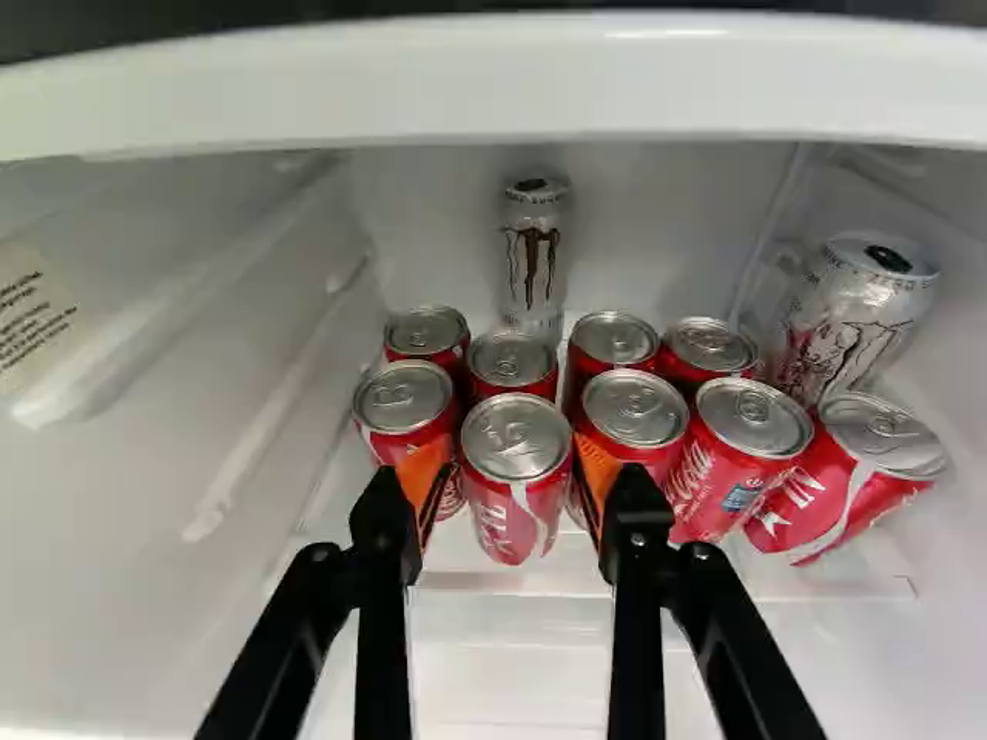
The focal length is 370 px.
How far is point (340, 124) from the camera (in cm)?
7.0
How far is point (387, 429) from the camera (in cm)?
17.9
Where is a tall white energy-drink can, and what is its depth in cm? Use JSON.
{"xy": [532, 227], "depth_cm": 29.2}
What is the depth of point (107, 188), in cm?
13.0
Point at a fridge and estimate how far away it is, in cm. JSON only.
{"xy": [227, 196], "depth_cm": 18.7}
